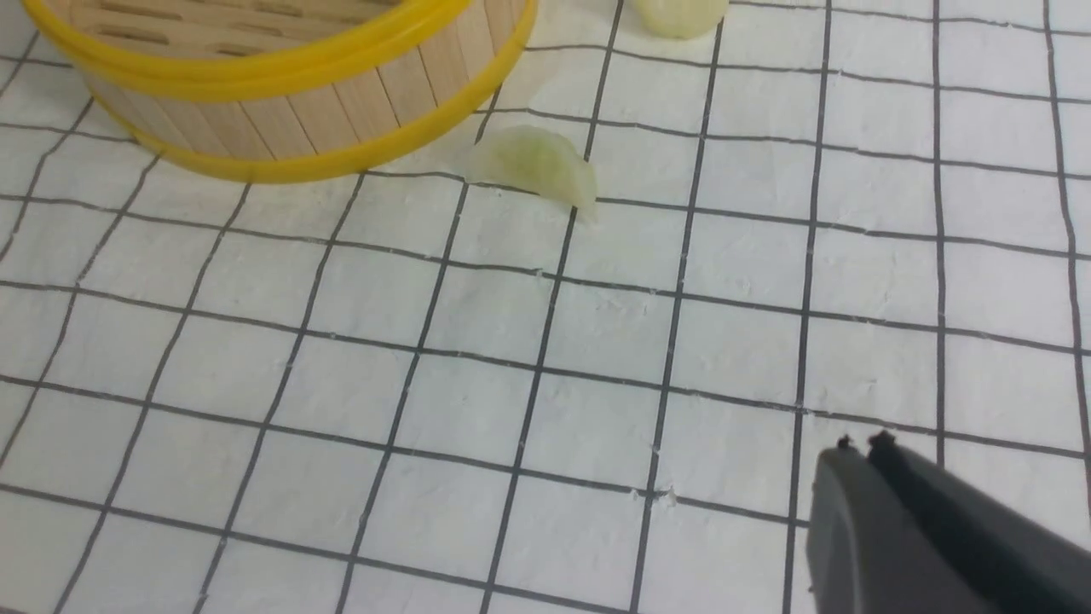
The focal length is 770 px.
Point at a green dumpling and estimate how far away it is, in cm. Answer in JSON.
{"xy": [537, 165], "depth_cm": 33.4}
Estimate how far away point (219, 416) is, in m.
0.306
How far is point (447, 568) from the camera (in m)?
0.273
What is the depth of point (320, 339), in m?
0.318
